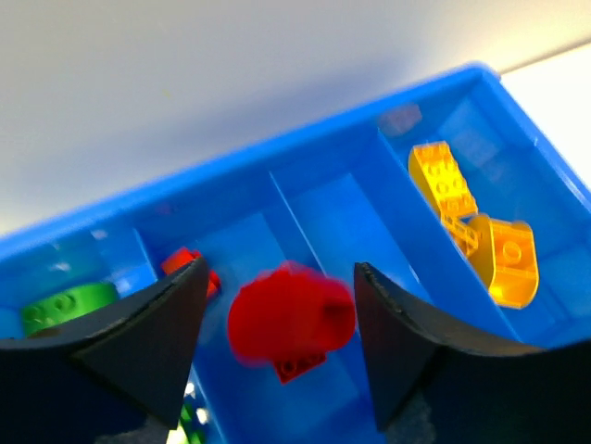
Could you estimate how far the spot at (117,120) is from the camera? In millimetres, please. Just the number.
185

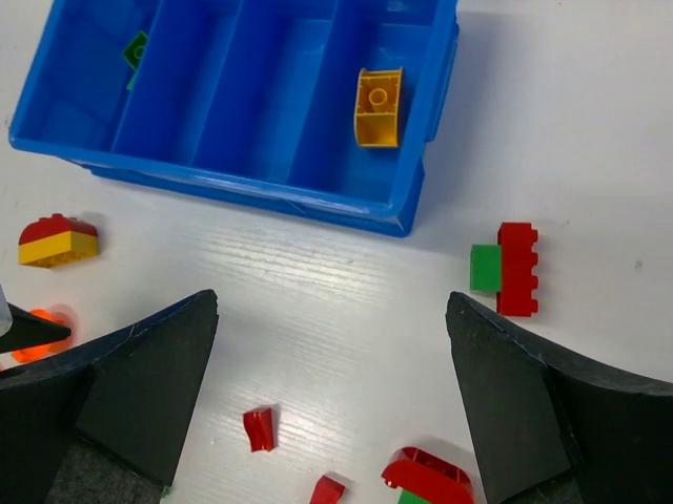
Could you estimate how far the spot at (291,251) is from the camera? In millimetres, please. Just the number.
353

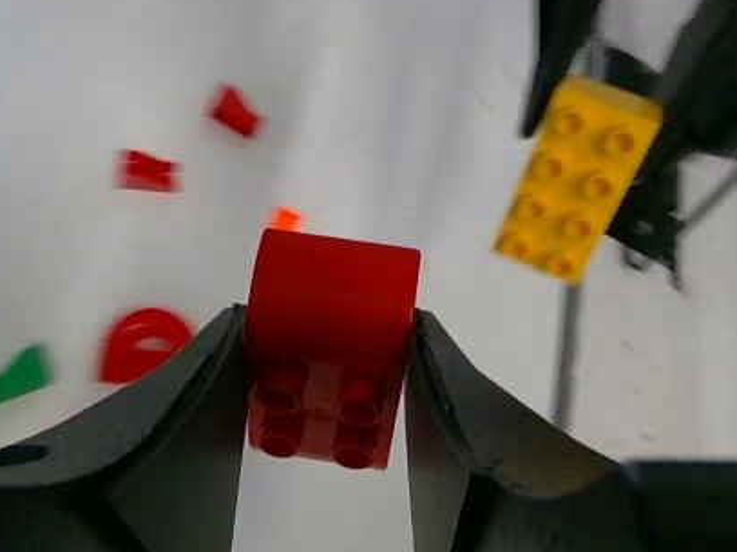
Could you estimate how far the spot at (314,250) is from the camera? In millimetres, please. Just the number.
138

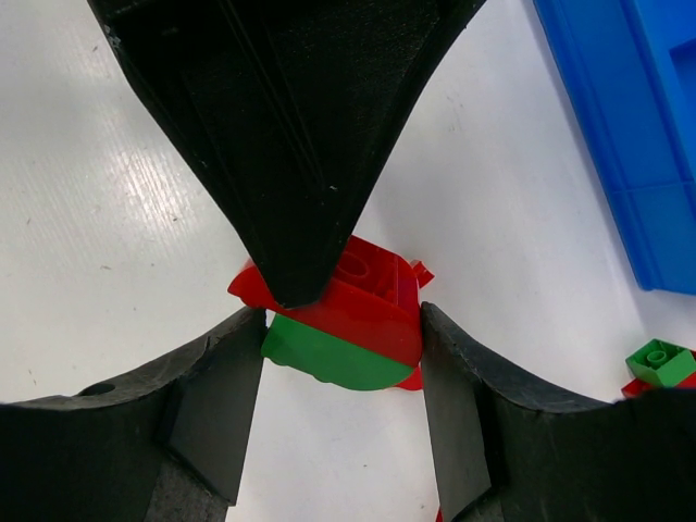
Could you estimate how far the spot at (471,301) is from the camera? In millimetres, please. Just the number.
330

